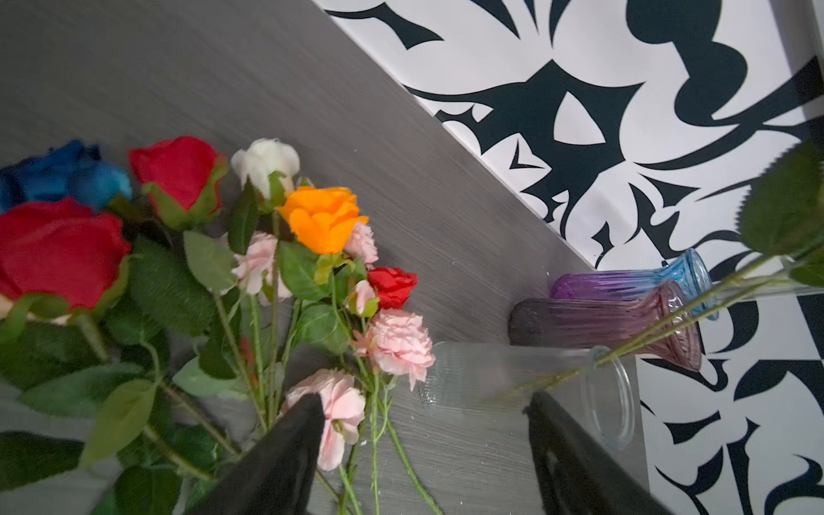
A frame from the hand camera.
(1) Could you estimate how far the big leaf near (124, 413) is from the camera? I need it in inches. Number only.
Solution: 6.4
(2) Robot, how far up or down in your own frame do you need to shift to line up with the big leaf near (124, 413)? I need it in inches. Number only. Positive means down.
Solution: 2.5
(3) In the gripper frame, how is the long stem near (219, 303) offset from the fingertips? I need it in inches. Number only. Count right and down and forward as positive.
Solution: [-6.0, 1.8, 4.6]
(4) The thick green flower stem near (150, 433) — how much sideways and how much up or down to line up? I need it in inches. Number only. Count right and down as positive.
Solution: [-6.8, 3.7]
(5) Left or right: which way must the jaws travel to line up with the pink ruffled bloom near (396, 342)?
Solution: left
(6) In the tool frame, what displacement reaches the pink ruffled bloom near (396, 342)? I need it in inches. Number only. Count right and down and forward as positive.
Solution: [-0.8, 3.9, 5.2]
